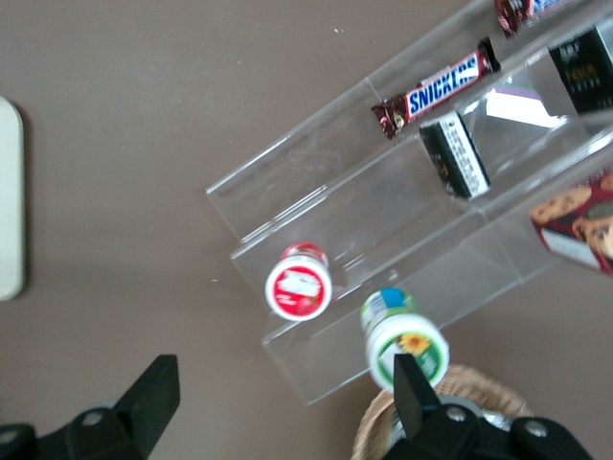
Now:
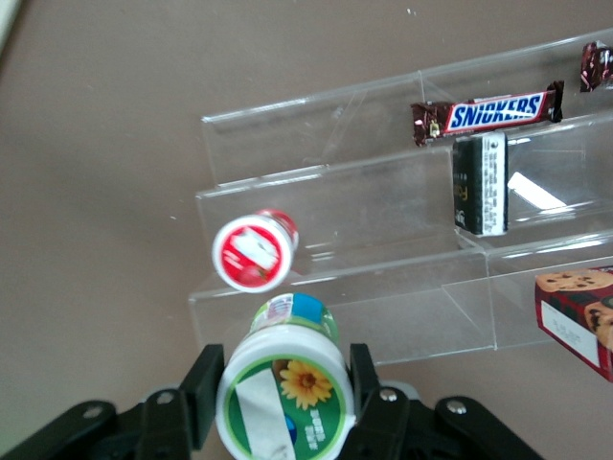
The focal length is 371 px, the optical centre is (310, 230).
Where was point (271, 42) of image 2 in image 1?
[235, 105]
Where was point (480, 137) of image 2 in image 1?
[437, 122]
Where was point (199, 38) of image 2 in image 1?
[176, 127]
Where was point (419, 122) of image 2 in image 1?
[383, 119]
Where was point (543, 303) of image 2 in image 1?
[543, 232]
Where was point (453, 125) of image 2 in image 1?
[413, 110]
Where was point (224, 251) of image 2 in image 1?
[276, 296]
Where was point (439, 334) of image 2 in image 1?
[471, 289]
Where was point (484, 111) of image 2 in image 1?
[433, 89]
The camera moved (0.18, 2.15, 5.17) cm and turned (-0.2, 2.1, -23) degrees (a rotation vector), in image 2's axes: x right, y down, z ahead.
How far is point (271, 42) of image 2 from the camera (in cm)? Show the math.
In image 1: (235, 105)
Lens distortion: small
Corrected for the turn = (235, 105) rotated by (0.2, -2.1, 23) degrees = (277, 81)
Shift in y = 81 - 42 = 39 px
Pixels from centre = 81 - 230 = -149 px
Depth = (focal length * move down - pixels from centre * move ahead) / shift = (371 * 2.15 - (-149) * 5.17) / 39 = (797.65 - (-770.33)) / 39 = 1567.98 / 39 = 40.2 cm
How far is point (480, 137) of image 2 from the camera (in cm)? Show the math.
In image 1: (437, 122)
Lens distortion: small
Corrected for the turn = (437, 122) rotated by (0.2, -2.1, 23) degrees = (454, 177)
Shift in y = 177 - 137 = 40 px
Pixels from centre = 177 - 230 = -53 px
Depth = (focal length * move down - pixels from centre * move ahead) / shift = (371 * 2.15 - (-53) * 5.17) / 40 = (797.65 - (-274.01)) / 40 = 1071.66 / 40 = 26.8 cm
